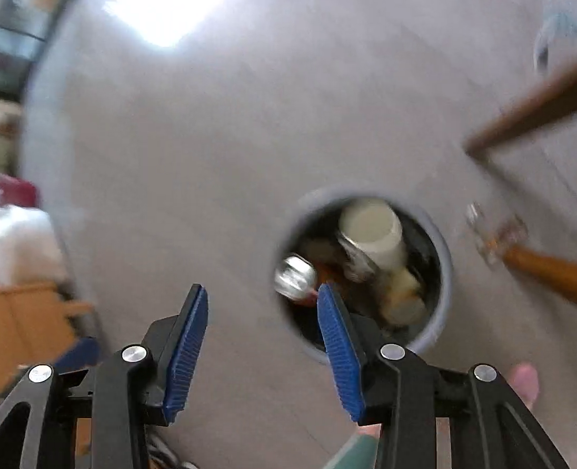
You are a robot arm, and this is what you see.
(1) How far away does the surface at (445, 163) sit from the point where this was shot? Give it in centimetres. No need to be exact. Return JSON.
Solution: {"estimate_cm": 52}
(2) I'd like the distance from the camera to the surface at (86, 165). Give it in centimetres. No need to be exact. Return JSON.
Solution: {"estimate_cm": 99}
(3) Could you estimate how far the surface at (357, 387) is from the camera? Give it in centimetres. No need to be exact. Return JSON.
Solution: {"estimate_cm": 8}
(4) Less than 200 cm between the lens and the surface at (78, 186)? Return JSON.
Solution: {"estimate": true}
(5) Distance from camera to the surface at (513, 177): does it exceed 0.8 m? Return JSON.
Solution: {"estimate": false}
